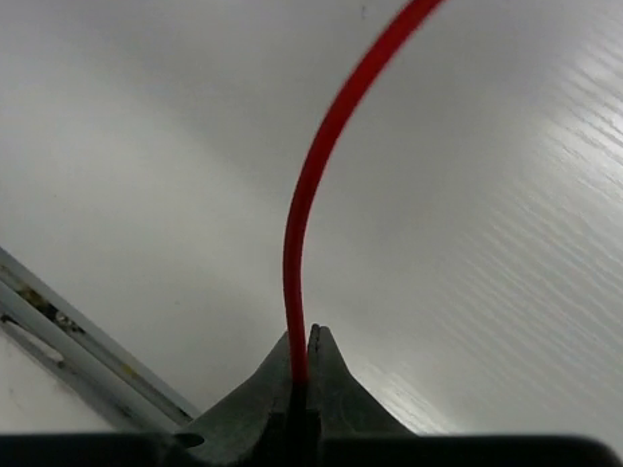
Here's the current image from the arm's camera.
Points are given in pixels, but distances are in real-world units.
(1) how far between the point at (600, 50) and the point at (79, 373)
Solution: 10.3 in
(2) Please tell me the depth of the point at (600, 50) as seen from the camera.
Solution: 7.7 in
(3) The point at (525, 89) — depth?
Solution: 7.9 in
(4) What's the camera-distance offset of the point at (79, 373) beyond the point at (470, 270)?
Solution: 1.8 in
